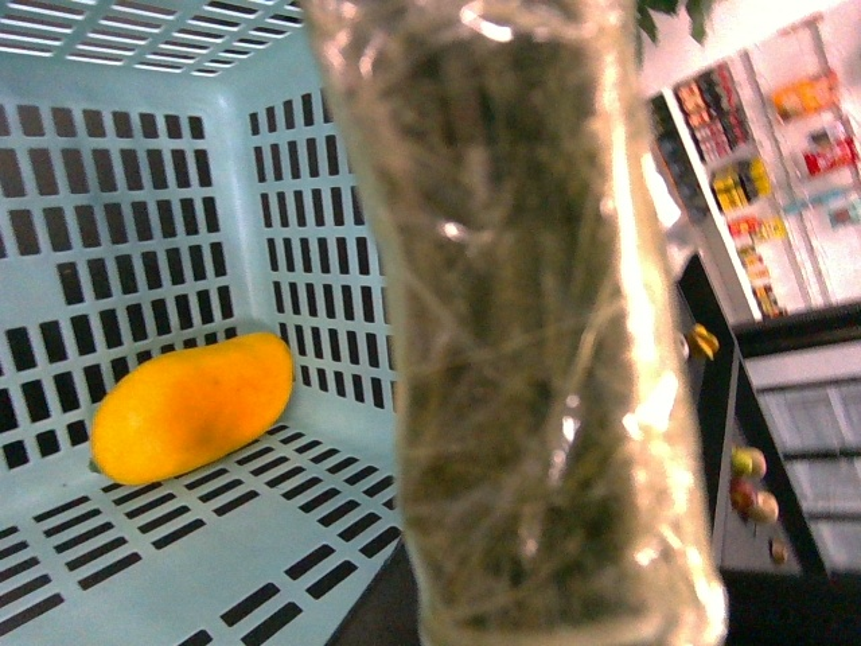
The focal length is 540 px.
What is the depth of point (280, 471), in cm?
30.3
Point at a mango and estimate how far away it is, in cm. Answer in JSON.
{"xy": [190, 405], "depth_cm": 28.0}
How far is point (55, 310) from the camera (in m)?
0.27
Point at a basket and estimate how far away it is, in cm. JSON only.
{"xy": [136, 202], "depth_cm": 29.7}
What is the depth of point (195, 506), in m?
0.27
